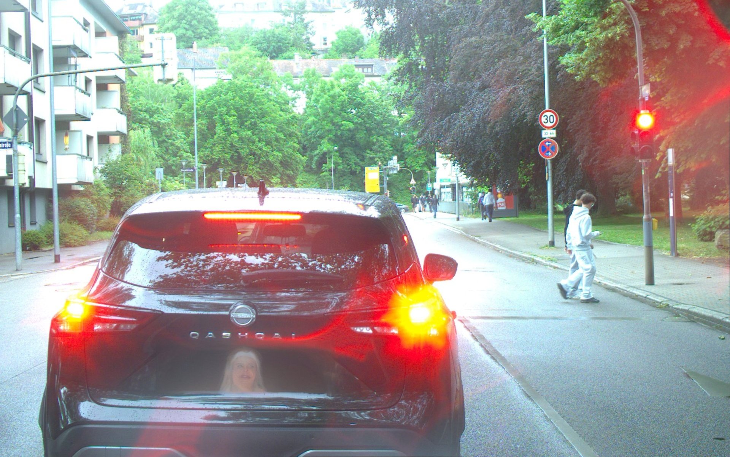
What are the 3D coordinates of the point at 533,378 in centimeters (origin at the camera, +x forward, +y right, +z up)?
(1168, 153, -138)

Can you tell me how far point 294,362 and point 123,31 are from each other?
68.5 metres

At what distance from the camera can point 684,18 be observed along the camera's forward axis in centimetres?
3283

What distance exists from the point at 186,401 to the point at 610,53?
27.8 metres

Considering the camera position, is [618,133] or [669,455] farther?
[618,133]

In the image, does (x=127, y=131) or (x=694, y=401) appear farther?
(x=127, y=131)

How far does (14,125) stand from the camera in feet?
130

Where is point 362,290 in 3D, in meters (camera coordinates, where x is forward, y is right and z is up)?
(5.14, 0.00, -0.26)

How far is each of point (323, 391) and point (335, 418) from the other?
143mm

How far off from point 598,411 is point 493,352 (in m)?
3.86

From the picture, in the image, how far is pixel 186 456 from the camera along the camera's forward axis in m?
5.05

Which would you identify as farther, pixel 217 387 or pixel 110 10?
pixel 110 10

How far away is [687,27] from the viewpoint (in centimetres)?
3228

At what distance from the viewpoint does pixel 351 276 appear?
5.25 metres

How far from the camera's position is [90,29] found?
54059mm

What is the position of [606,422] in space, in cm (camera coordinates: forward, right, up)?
(942, 176, -143)

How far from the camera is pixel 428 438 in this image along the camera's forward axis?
17.0ft

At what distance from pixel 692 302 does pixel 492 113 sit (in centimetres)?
3437

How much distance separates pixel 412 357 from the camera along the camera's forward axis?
5181 millimetres

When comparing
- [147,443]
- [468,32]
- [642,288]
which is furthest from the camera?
[468,32]

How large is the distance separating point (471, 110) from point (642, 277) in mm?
37506

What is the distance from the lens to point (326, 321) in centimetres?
517

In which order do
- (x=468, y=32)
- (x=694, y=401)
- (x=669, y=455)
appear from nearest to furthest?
1. (x=669, y=455)
2. (x=694, y=401)
3. (x=468, y=32)
